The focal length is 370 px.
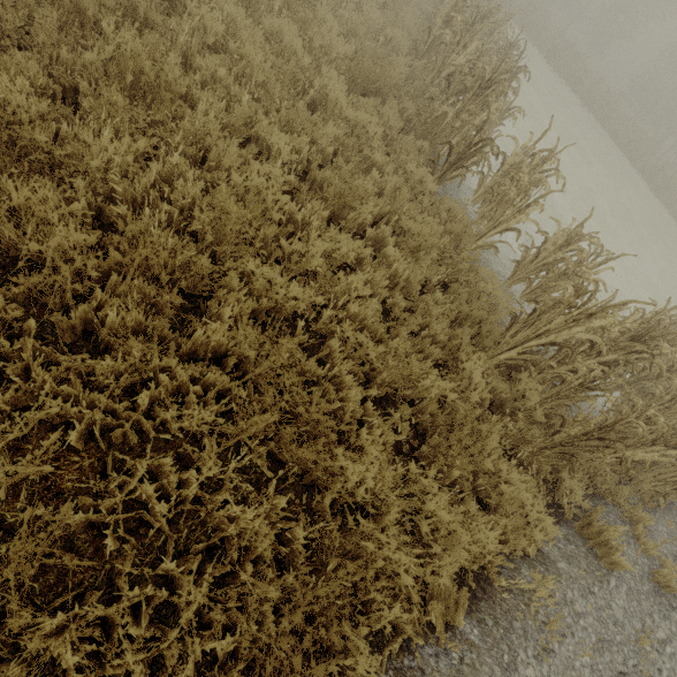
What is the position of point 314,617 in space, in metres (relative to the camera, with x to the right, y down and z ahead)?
(-0.17, 2.05, 2.68)

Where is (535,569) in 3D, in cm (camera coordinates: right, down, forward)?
(204, 238, 375)

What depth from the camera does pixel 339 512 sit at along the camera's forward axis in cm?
331

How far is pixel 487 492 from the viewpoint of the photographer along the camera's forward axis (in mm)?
4215

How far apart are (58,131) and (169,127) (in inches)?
38.4

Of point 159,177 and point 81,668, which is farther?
point 159,177

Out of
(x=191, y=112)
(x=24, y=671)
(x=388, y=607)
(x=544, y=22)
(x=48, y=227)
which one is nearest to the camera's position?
(x=24, y=671)

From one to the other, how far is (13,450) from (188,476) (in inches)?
42.4

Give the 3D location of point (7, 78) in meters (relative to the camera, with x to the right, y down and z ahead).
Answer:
(-2.61, -2.05, 2.95)

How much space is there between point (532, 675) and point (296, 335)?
11.7 feet

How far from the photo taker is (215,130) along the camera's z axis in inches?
153

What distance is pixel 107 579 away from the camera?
90.7 inches

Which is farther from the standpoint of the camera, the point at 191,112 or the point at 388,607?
the point at 191,112

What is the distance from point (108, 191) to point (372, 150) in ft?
14.7

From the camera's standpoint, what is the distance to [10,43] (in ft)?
11.5

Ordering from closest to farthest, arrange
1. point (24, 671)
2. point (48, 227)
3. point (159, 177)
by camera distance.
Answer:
1. point (24, 671)
2. point (48, 227)
3. point (159, 177)

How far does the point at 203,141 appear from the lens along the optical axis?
3956mm

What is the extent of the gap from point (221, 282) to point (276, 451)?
1486 mm

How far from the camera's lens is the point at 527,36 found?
29.5m

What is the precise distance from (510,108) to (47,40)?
391 inches

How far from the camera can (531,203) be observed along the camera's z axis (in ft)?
19.3

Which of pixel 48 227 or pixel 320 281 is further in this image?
pixel 320 281
